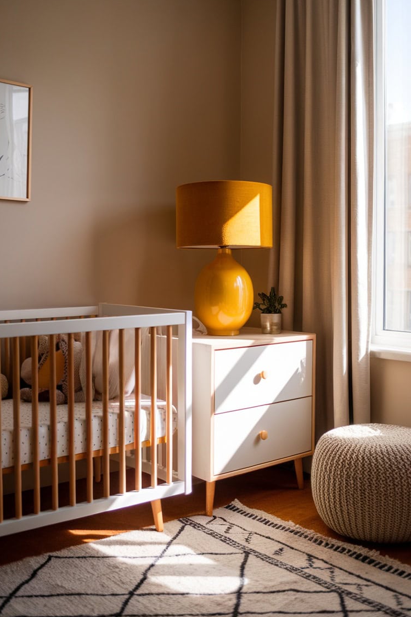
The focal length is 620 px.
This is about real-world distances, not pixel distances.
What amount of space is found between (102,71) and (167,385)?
1437 mm

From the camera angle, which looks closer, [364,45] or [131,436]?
[131,436]

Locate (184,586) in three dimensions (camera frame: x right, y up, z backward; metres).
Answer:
(-0.06, -0.81, -1.83)

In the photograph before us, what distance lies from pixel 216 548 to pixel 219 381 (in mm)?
583

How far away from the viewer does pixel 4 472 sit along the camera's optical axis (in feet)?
6.10

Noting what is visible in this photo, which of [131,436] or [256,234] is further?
[256,234]

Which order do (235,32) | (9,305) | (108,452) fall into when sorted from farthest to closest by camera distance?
(235,32) → (9,305) → (108,452)

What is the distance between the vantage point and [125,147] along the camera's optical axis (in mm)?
2796

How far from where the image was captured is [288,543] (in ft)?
7.02

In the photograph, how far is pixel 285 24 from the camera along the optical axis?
9.43 ft

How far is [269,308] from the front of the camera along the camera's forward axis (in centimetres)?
275

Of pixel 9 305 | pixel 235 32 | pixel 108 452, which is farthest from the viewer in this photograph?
pixel 235 32

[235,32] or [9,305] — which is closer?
[9,305]

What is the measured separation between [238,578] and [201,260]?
1.63m

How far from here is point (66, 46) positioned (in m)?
2.57

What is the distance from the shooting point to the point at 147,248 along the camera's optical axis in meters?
2.90

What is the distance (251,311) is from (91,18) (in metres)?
1.44

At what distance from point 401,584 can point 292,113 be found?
78.2 inches

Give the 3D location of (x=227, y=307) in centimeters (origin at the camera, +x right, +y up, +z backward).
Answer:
(9, 0, -261)

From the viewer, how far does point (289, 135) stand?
2848 mm

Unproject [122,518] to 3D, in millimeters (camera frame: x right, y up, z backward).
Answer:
(-313, -792, -2367)

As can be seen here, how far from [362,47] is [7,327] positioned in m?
1.85

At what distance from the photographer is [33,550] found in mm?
2068
